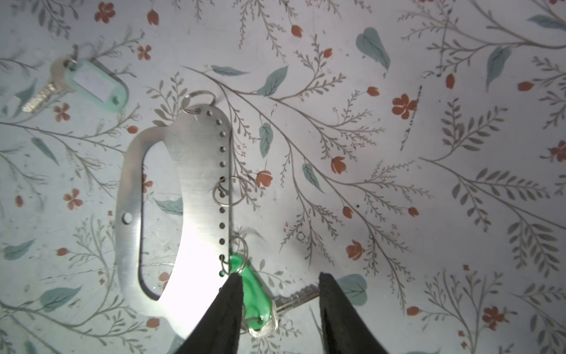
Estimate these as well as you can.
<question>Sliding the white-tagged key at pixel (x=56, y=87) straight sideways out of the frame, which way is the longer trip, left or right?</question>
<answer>Right.</answer>
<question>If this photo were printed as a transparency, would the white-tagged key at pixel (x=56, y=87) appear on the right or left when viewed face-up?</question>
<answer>Left.</answer>
